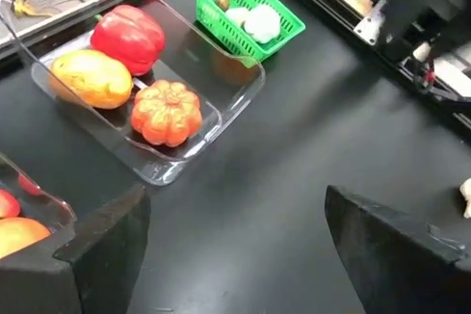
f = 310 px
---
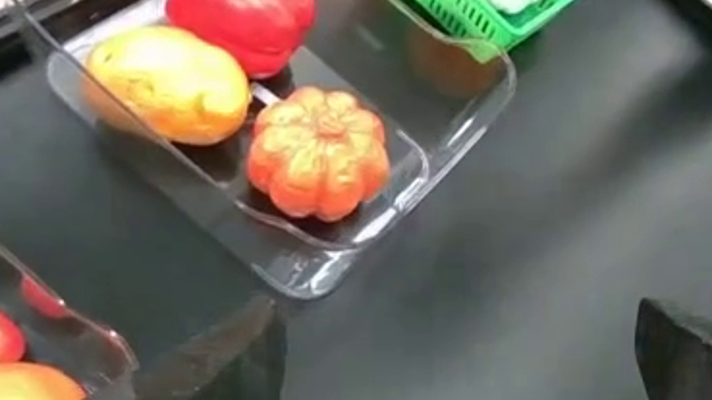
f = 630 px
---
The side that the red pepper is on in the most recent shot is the left.
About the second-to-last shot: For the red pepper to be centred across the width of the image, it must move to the right.
